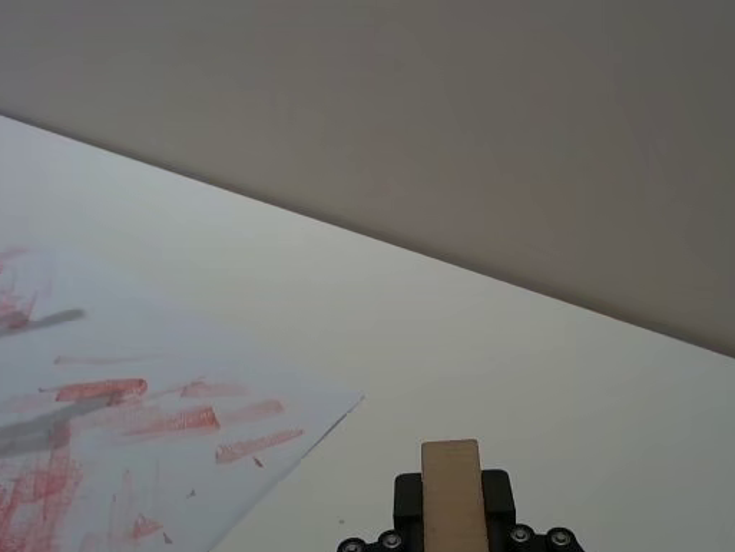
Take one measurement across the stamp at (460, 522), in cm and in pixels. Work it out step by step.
Actual size ~ 1.7 cm
Endpoints: (423, 524), (486, 521)
Size in pixels = sqrt((486 - 423)**2 + (524 - 521)**2) = 63 px
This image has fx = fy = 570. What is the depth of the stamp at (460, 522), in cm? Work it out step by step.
Distance = focal length * actual size / size in pixels = 570 * 1.7 / 63 = 15.4 cm
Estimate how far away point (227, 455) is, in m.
0.27
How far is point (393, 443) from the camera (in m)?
0.28
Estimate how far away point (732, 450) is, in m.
0.30
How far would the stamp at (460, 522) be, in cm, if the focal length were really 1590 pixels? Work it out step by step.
Distance = focal length * actual size / size in pixels = 1590 * 1.7 / 63 = 42.9 cm
